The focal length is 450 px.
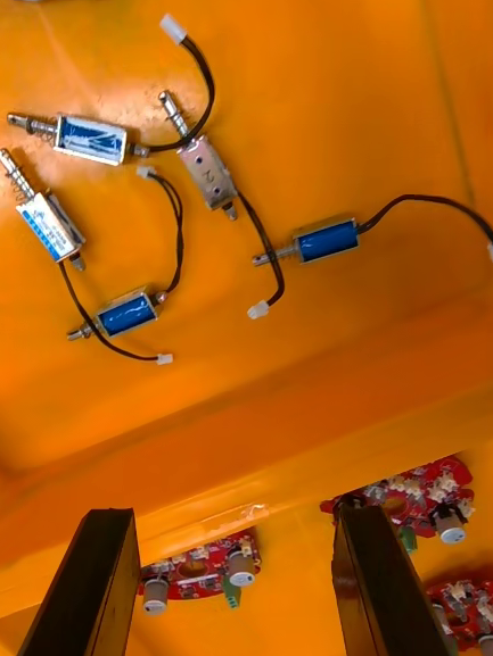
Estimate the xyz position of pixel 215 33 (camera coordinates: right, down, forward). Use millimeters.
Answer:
(-13, -126, 185)

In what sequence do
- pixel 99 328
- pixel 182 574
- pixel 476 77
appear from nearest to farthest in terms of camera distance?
pixel 476 77, pixel 99 328, pixel 182 574

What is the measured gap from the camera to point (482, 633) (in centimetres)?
34.7

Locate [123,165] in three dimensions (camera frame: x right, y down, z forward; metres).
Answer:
(-0.057, -0.076, 0.204)

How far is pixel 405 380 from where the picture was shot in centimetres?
20.9

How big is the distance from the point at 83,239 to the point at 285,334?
0.115 metres

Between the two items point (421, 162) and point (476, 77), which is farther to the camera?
point (421, 162)

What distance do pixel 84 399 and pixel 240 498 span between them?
108 millimetres

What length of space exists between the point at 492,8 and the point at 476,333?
134 millimetres

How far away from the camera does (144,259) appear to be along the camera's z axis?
22.3 centimetres

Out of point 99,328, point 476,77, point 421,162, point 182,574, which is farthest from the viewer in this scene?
point 182,574

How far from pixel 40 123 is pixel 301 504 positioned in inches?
8.08

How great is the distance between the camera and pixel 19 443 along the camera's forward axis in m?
0.263

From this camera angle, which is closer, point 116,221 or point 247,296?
point 116,221

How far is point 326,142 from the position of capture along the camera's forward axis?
206 millimetres

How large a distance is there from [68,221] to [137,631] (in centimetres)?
30.6

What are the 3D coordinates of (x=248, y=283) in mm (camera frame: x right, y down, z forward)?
(1, -23, 232)

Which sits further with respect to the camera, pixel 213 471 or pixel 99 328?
pixel 99 328

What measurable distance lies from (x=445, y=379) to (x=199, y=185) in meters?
0.139

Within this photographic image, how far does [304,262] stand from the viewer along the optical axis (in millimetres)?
217

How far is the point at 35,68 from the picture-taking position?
0.185 m

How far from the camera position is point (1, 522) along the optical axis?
24.3 centimetres

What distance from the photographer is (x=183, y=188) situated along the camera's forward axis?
0.689ft
